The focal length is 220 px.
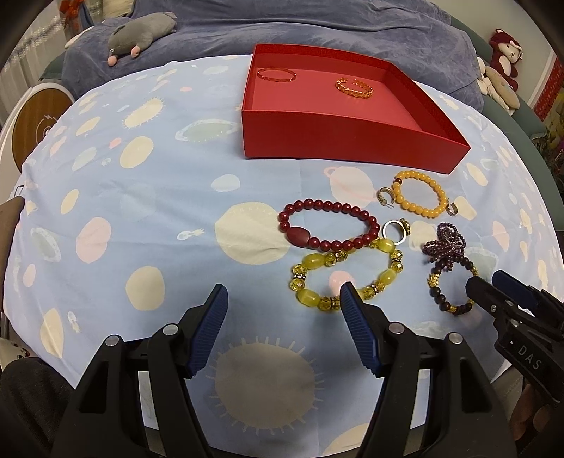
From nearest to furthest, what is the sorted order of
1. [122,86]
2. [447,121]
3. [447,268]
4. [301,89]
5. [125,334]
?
[125,334], [447,268], [447,121], [301,89], [122,86]

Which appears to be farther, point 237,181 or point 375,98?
point 375,98

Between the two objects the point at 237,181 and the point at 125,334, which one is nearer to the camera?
the point at 125,334

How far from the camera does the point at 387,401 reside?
1.57 inches

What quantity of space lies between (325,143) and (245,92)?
8.2 cm

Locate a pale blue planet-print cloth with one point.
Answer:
(140, 197)

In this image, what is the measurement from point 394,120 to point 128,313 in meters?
0.35

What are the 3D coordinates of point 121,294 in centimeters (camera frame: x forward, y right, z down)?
(12.2, -11.8, 4.8)

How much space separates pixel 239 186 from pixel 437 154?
0.20m

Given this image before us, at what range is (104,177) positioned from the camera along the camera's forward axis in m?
0.17

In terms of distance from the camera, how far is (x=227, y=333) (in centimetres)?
11.8

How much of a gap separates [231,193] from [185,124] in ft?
0.40

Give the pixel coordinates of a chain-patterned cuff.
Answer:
(354, 88)

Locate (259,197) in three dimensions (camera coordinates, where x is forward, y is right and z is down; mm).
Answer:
(166, -18, -24)

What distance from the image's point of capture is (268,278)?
5.39 inches

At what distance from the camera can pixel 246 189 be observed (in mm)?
169

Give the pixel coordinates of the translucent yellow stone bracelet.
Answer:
[347, 272]

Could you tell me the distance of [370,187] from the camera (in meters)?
0.18

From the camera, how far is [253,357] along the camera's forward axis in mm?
112

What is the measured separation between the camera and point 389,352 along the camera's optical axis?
0.209 feet

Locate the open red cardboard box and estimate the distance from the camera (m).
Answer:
(352, 140), 0.167 m
